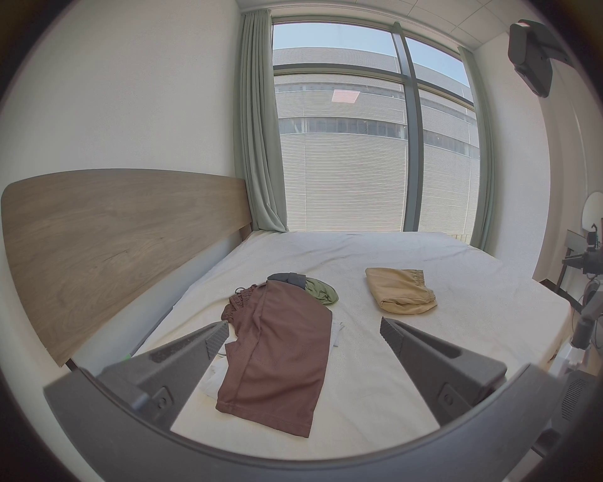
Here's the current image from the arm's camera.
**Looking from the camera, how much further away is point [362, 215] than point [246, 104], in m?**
0.5 m

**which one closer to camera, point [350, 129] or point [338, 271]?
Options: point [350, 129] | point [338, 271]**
point [338, 271]

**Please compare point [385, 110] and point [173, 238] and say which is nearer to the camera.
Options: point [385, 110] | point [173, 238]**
point [173, 238]

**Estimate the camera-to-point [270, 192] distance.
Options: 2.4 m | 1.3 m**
1.3 m

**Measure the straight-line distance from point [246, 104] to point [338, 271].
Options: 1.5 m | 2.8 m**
1.5 m

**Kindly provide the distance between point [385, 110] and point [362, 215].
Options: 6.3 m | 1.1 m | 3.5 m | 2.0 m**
1.1 m

